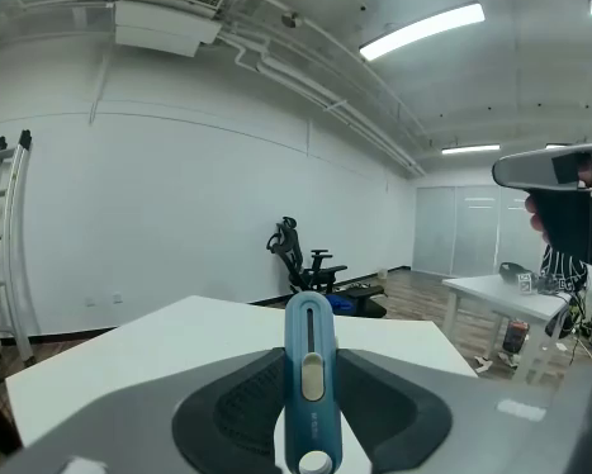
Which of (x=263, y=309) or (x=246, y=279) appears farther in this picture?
(x=246, y=279)

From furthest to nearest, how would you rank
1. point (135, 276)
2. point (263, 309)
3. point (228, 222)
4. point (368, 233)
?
point (368, 233) → point (228, 222) → point (135, 276) → point (263, 309)

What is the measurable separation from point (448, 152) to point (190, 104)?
4736mm

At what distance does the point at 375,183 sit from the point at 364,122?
4.880 ft

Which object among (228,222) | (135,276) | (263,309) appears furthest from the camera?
(228,222)

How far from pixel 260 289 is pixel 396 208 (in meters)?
3.893

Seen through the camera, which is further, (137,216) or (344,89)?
(344,89)

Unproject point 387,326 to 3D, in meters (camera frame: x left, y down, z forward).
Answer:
(-0.245, 0.236, 0.444)

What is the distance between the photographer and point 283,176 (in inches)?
98.98

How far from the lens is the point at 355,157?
3.459 meters

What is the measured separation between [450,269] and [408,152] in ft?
10.641

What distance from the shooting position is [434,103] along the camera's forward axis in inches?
105.63

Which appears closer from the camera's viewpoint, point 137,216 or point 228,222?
point 137,216

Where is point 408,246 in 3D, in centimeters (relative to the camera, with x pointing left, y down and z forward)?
(-326.6, 21.4, 503.9)

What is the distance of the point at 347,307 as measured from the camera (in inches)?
52.68

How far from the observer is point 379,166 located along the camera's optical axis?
3991 mm

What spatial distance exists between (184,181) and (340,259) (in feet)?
8.368

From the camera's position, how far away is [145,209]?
1576mm

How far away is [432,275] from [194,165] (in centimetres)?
539.5

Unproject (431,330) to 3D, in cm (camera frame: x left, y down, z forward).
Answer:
(-36.1, 24.0, 40.0)

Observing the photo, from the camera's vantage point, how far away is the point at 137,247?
152.6cm

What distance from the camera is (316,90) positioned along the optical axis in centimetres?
218.9

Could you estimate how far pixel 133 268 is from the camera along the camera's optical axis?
4.906 feet
